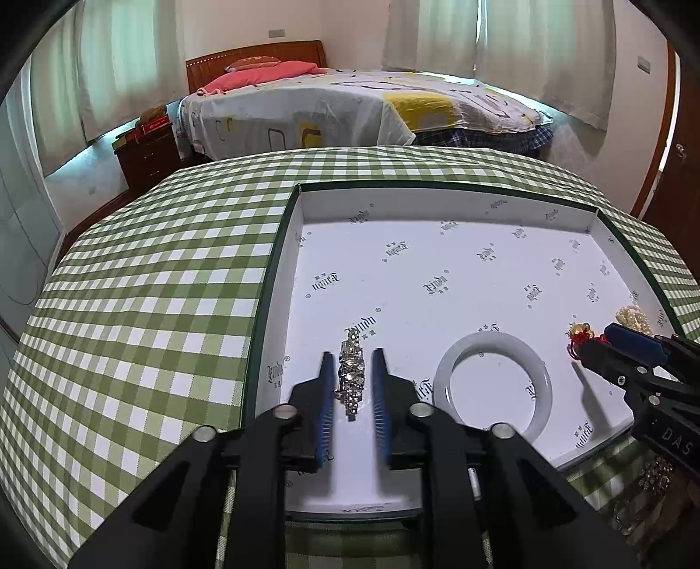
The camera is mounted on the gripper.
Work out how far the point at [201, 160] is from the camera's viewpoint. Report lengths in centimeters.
That's 164.8 centimeters.

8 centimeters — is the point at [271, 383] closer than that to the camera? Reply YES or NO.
NO

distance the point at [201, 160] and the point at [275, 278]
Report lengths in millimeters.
It comes to 2143 millimeters.

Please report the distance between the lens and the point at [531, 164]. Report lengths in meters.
About 0.392 meters from the camera.

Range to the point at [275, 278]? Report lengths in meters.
The point at [275, 278] sits about 0.143 meters away.

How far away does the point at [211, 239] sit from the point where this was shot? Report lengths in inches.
Close to 8.4 inches.

